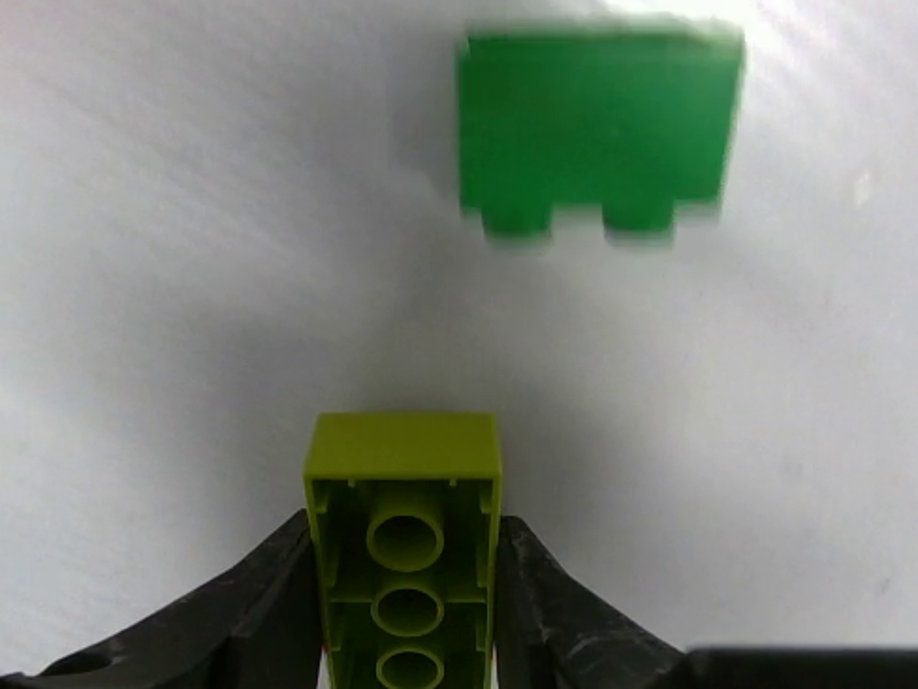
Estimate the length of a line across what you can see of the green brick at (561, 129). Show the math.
Actual size ≈ 3.1 cm
Edges: (457, 131), (732, 127)
Size in pixels = √((732 − 457)² + (131 − 127)²) = 275 px
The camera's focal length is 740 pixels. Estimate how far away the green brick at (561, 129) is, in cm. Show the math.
Distance from the camera = focal length × actual size / size in pixels = 740 × 3.1 / 275 = 8.3 cm
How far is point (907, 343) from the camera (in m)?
0.130
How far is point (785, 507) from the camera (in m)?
0.149
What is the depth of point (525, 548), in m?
0.119
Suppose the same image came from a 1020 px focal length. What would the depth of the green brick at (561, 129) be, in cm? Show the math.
Distance from the camera = focal length × actual size / size in pixels = 1020 × 3.1 / 275 = 11.5 cm
